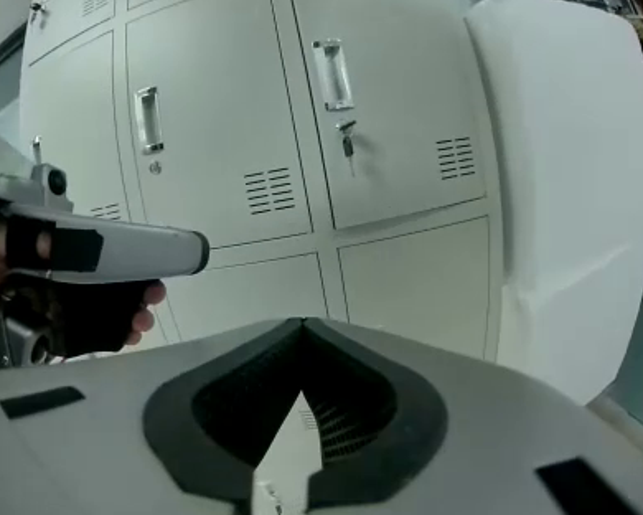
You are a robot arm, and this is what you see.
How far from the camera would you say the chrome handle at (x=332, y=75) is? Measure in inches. Depth: 11.4 inches.
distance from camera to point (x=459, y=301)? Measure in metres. I'd say 0.413 metres.
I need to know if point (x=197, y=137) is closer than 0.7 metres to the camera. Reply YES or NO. YES
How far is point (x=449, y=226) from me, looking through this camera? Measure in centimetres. I'd say 37.1 centimetres.
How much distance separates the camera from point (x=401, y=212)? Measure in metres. 0.352 metres.
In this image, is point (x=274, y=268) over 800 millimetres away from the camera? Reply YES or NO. NO
